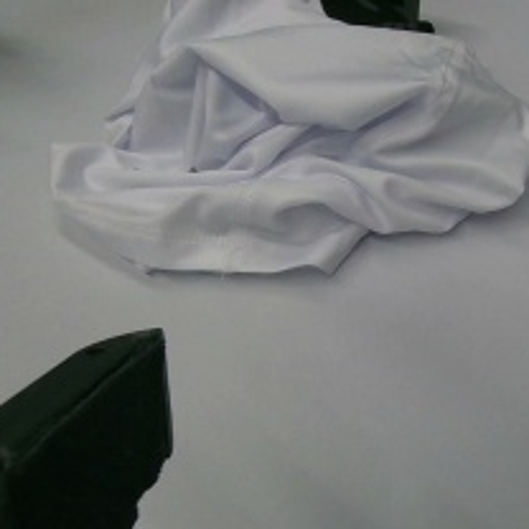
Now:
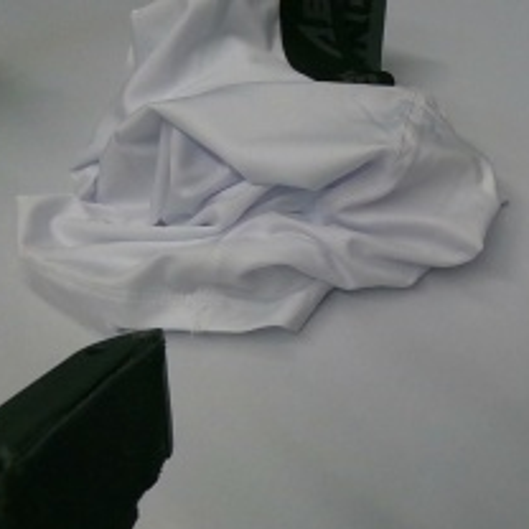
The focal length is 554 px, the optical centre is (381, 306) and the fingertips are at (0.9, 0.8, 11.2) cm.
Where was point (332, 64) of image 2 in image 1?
[370, 17]
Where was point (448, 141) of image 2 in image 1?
[489, 86]
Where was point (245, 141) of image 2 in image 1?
[283, 78]
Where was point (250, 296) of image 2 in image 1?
[283, 239]
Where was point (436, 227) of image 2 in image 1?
[476, 169]
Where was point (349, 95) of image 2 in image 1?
[388, 39]
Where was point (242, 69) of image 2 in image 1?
[280, 15]
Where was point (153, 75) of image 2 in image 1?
[191, 20]
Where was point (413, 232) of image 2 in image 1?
[452, 175]
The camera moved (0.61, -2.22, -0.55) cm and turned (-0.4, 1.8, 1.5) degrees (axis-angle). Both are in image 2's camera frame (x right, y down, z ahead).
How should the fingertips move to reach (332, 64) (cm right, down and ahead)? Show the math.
Same point in image 1: (370, 17)
Lens distortion: small
Corrected for the turn = (370, 17) rotated by (0.4, -1.8, -1.5) degrees = (345, 12)
Disparity in y = 12 - 64 = -52 px
Pixels from centre = 12 - 306 = -294 px
Depth = (focal length · move down - pixels from centre · move ahead) / disparity = (554 · (-2.22) - (-294) · (-0.55)) / (-52) = (-1229.88 - 161.7) / (-52) = -1391.58 / (-52) = 26.8 cm
Right of the camera = (x - centre x) · depth / focal length = (332 - 381) · 26.8 / 554 = -2.4 cm
Down from the camera = (y - centre y) · depth / focal length = (64 - 306) · 26.8 / 554 = -11.7 cm
From the fingertips = (right, down, depth) - fingertips = (-2.4, -11.7, 26.8) - (0.9, 0.8, 11.2) = (-3.3, -12.5, 15.6) cm
If I closed now, would that point be between the fingertips? no
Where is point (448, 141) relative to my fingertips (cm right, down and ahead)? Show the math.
Same point in image 1: (489, 86)
Lens distortion: small
Corrected for the turn = (489, 86) rotated by (0.4, -1.8, -1.5) degrees = (466, 80)
Disparity in y = 80 - 141 = -61 px
Pixels from centre = 80 - 306 = -226 px
Depth = (focal length · move down - pixels from centre · move ahead) / disparity = (554 · (-2.22) - (-226) · (-0.55)) / (-61) = (-1229.88 - 124.3) / (-61) = -1354.18 / (-61) = 22.2 cm
Right of the camera = (x - centre x) · depth / focal length = (448 - 381) · 22.2 / 554 = 2.7 cm
Down from the camera = (y - centre y) · depth / focal length = (141 - 306) · 22.2 / 554 = -6.6 cm
From the fingertips = (right, down, depth) - fingertips = (2.7, -6.6, 22.2) - (0.9, 0.8, 11.2) = (1.8, -7.4, 11.0) cm
If I closed now, would that point be between the fingertips? no
